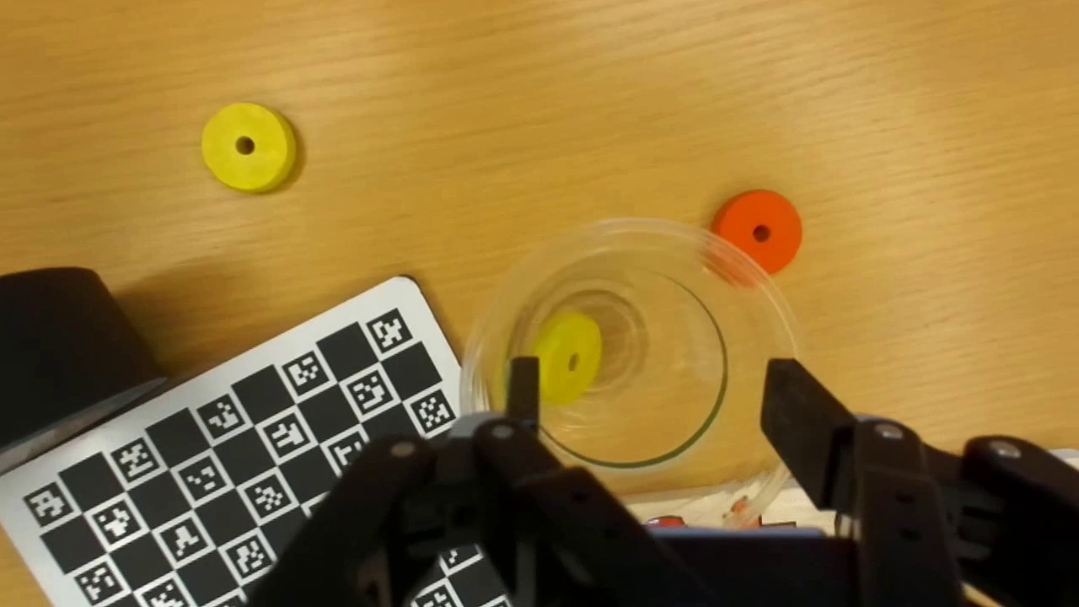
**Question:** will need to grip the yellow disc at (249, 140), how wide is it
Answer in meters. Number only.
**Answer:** 0.037

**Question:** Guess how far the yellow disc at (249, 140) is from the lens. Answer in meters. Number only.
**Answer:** 0.257

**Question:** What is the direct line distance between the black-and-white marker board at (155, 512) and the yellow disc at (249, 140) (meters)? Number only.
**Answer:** 0.164

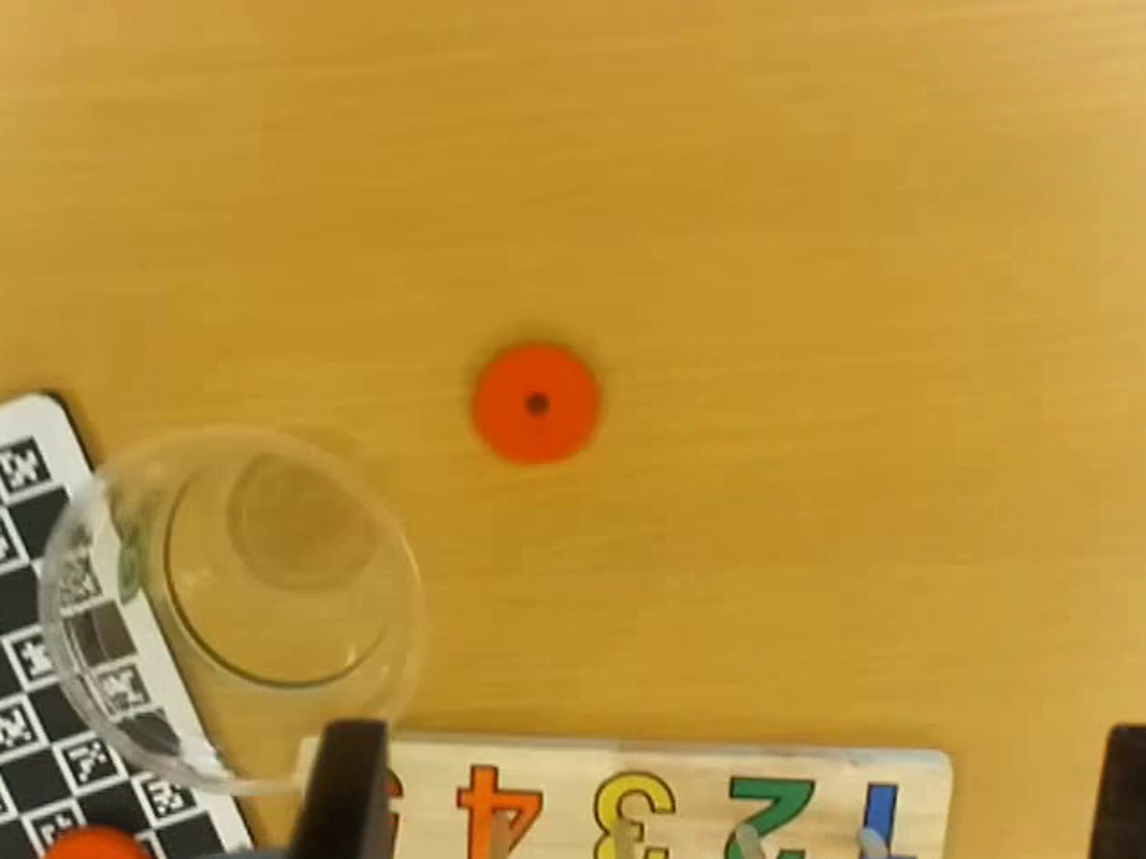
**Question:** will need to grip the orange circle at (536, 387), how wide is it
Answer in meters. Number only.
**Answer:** 0.038

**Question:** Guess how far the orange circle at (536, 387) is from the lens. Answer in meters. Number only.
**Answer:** 0.407

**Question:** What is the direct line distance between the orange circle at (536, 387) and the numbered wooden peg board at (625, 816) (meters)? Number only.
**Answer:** 0.146

